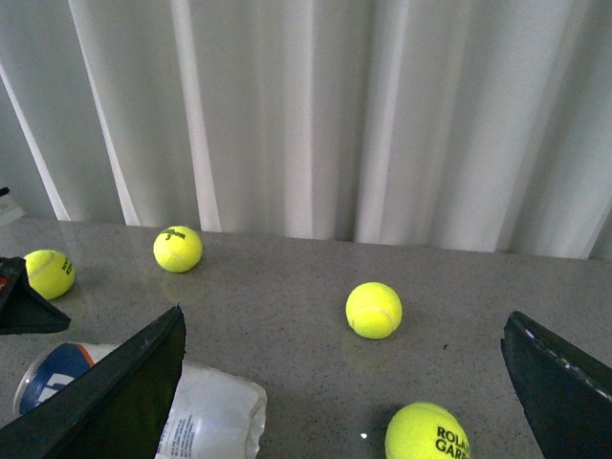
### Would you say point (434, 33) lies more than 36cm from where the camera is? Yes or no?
yes

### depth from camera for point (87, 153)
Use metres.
roughly 0.650m

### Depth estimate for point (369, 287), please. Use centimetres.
roughly 45.2cm

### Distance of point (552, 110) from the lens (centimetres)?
roughly 55.5cm

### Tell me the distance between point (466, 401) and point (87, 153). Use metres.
roughly 0.677m

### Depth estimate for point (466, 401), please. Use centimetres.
roughly 39.2cm

